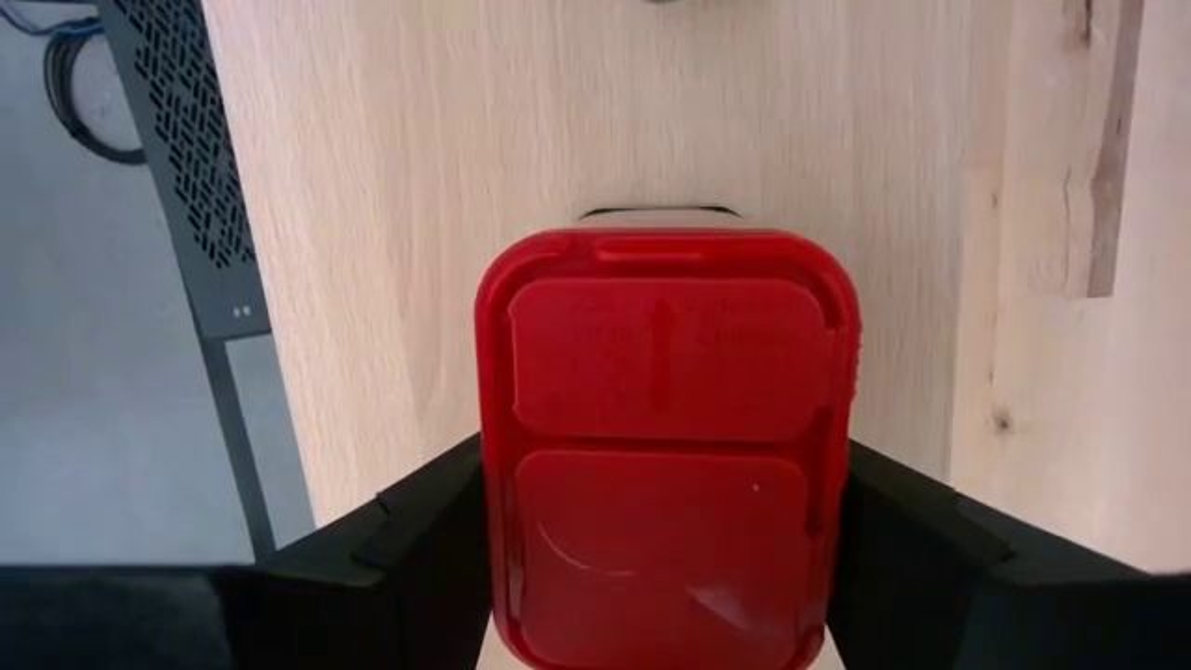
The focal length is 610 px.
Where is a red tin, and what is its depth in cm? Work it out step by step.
Pixel: (669, 447)
Endpoints: (482, 442), (847, 442)
Span in the image = 847 − 482 = 365 px
Real span ≈ 4.7 cm
Distance from the camera = focal length × real span ÷ span in the image = 610 × 4.7 ÷ 365 = 7.9 cm
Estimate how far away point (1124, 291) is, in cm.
25.5
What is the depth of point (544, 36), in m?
0.148
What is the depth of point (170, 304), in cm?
130.3
